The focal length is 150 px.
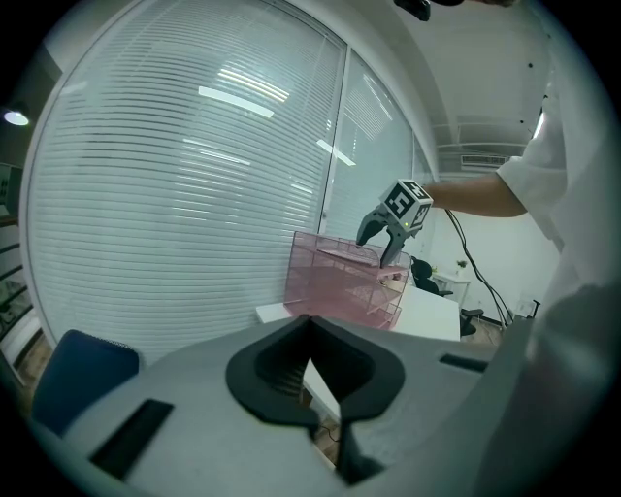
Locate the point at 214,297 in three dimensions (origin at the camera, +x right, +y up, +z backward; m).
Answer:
(-0.297, -0.158, -0.396)

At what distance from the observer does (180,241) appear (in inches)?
12.50

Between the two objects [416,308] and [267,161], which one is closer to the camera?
[267,161]

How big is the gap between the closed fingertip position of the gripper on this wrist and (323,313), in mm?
277

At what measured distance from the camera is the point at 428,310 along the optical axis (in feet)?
2.073

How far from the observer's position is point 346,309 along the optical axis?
0.998ft

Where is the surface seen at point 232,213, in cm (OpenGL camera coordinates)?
(-22.6, 9.9, -39.1)

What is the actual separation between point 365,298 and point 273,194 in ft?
1.321

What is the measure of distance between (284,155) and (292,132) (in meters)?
0.100

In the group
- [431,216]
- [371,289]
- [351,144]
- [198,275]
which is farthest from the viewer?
[431,216]

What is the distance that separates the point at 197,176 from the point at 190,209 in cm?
9.1

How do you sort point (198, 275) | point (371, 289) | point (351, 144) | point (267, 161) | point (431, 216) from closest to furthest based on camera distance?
point (371, 289)
point (198, 275)
point (267, 161)
point (351, 144)
point (431, 216)

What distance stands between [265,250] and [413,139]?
1854 millimetres

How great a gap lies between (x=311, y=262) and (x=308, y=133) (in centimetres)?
48.2

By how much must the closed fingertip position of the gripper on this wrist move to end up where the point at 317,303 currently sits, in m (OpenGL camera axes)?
(0.012, -0.100, -0.271)

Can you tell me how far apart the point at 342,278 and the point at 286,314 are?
0.268m

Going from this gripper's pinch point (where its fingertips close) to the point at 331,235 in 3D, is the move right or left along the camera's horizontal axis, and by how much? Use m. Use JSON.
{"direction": "right", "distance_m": 0.086}

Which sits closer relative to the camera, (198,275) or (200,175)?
(200,175)

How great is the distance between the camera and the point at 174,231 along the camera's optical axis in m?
0.302

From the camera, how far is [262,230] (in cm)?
45.7

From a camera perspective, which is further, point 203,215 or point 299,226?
point 299,226

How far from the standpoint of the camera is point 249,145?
0.374m

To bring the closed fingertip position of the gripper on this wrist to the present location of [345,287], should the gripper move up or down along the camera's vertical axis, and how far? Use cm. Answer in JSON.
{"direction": "down", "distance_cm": 3.8}

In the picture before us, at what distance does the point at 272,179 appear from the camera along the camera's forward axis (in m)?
0.442

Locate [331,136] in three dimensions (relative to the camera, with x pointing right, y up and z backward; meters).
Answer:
(0.090, 0.475, -0.538)

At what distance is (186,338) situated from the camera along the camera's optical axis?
0.346 m

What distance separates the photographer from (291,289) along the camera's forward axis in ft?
1.599
